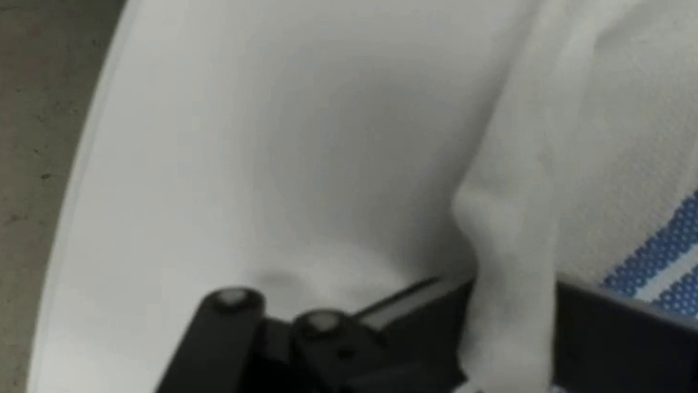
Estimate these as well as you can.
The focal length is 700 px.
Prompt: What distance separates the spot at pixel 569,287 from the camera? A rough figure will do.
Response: 13 centimetres

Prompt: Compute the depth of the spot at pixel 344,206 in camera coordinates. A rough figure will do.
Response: 15 centimetres

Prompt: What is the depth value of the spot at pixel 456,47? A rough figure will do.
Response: 14 centimetres

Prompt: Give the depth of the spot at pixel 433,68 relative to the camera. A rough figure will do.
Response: 14 centimetres

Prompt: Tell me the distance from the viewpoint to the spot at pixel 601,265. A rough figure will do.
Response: 15 centimetres

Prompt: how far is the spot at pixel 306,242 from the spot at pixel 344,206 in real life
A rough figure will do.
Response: 1 centimetre

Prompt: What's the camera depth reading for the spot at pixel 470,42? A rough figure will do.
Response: 14 centimetres

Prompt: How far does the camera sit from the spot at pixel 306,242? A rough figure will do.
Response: 15 centimetres

